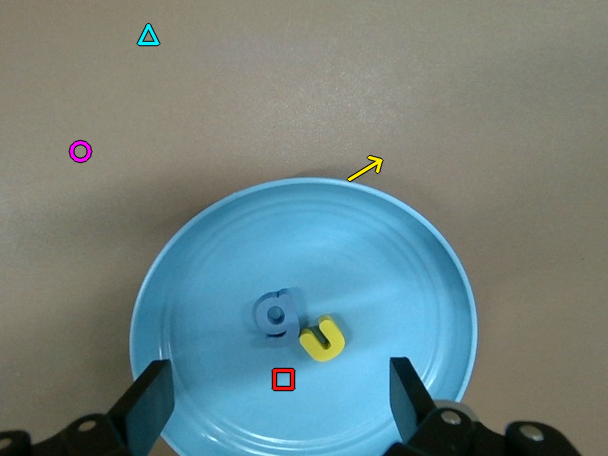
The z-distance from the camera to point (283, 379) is 9.1 inches.
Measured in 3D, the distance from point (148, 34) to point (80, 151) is 2.9 inches.
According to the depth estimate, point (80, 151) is 7.9 inches from the camera.
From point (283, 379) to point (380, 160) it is 5.8 inches.
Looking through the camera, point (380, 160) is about 8.5 inches away.
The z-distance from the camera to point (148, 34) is 7.6 inches.
